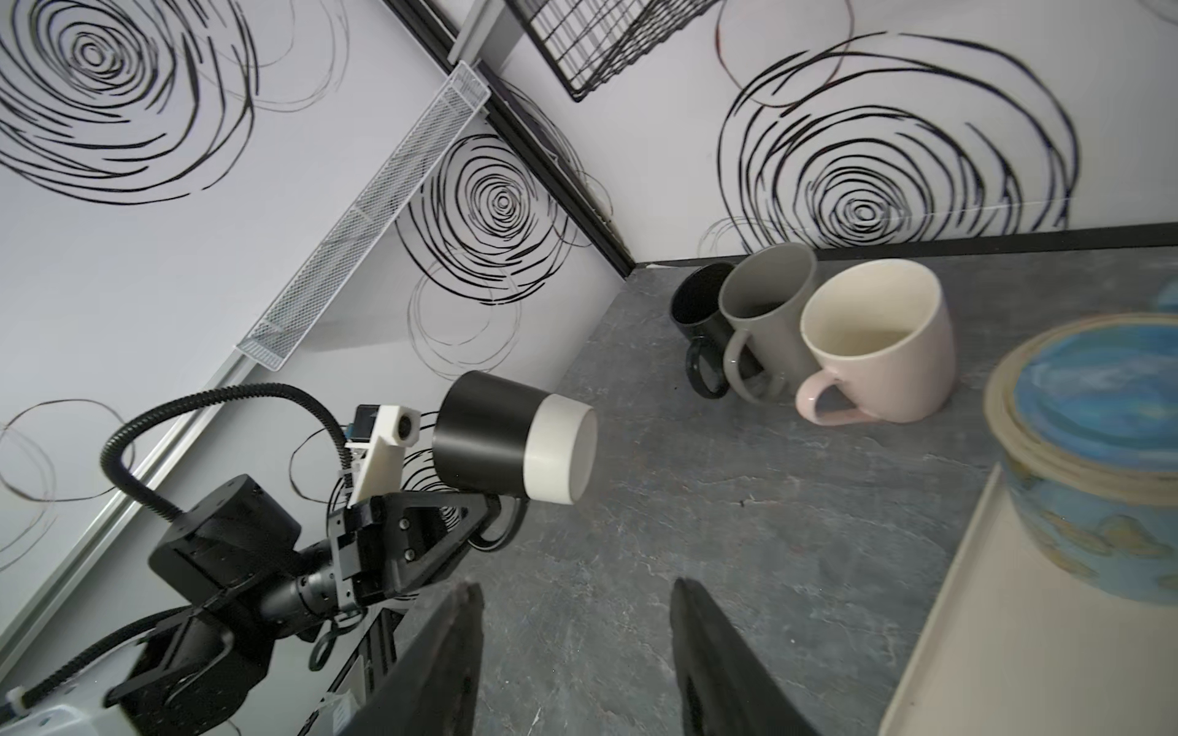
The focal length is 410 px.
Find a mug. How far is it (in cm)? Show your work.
Position in the image: (881, 295)
Opposite edges: (870, 261), (877, 420)
Apparent size = √((877 − 870)² + (420 − 261)²) = 159 px
Physical size ≈ 11.1 cm
Depth = focal length × physical size ÷ apparent size = 410 × 11.1 ÷ 159 = 28.6 cm
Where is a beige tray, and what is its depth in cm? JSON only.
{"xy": [1045, 657], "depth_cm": 21.2}
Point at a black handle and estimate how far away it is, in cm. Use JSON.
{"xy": [701, 387], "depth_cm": 41.3}
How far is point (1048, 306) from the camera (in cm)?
29.6
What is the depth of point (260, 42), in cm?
52.5
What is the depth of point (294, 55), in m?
0.54
